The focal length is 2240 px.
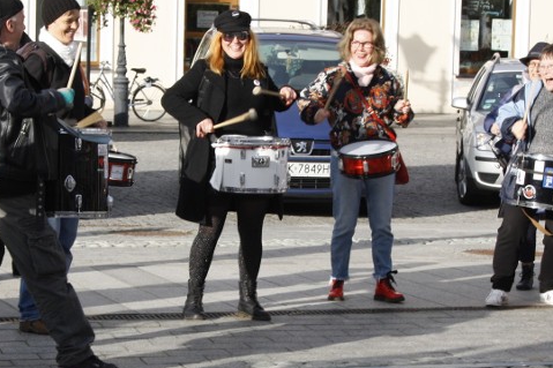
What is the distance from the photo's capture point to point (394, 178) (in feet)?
48.2

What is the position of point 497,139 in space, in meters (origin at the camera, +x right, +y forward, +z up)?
(1.46, 14.82, 0.30)

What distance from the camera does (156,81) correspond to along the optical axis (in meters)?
40.2

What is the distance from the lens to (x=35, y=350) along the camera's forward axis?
11765mm

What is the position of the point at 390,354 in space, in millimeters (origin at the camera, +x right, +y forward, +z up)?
(618, 12094, -924)

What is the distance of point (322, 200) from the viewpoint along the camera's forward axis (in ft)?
77.0

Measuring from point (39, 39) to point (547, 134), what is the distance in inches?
154

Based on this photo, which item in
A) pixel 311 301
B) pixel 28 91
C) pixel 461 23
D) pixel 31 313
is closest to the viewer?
pixel 28 91

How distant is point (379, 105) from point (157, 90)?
26521mm

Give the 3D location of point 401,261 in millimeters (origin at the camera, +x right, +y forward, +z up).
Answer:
(999, 17941, -620)

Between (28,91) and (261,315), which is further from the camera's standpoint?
(261,315)

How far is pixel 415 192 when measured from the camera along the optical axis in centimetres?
2685

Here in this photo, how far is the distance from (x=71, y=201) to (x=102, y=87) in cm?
3174

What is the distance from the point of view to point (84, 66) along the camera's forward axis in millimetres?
13916

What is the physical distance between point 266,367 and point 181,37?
33.6m

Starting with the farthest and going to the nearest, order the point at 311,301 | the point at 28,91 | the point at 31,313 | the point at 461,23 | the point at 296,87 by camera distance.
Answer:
the point at 461,23
the point at 296,87
the point at 311,301
the point at 31,313
the point at 28,91

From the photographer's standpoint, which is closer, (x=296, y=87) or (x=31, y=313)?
(x=31, y=313)

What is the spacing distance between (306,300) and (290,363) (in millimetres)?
3158

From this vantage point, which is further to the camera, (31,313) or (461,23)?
(461,23)

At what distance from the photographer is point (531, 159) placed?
14.1m

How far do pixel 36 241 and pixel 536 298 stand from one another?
18.3 ft

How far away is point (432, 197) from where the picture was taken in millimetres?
26260

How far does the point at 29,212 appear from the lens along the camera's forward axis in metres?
10.6
